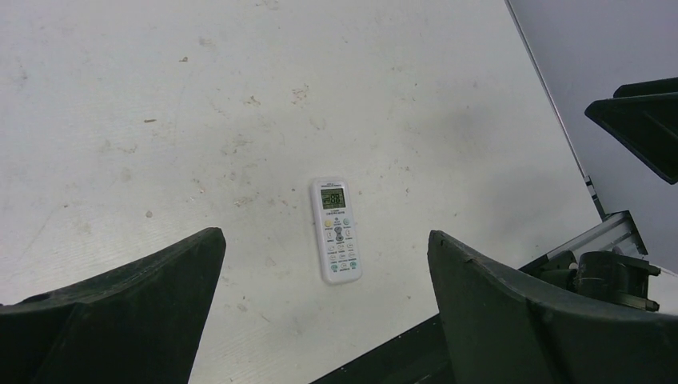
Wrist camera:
end effector to the slim white rectangular remote control axial: 0.183 m
